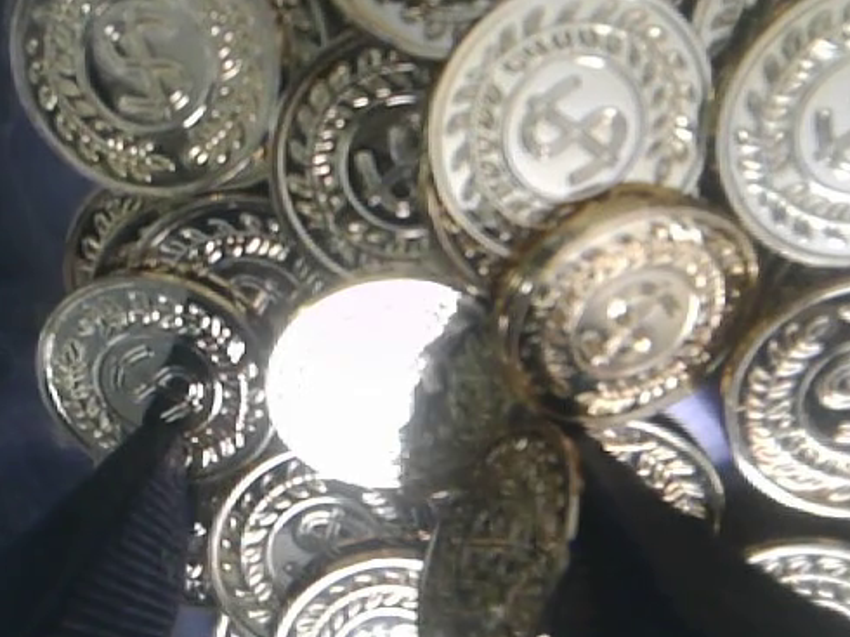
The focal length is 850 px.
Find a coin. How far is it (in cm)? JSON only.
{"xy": [148, 40], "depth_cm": 10.6}
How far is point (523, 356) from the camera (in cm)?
10.9
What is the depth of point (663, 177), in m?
0.10
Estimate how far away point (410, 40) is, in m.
0.10
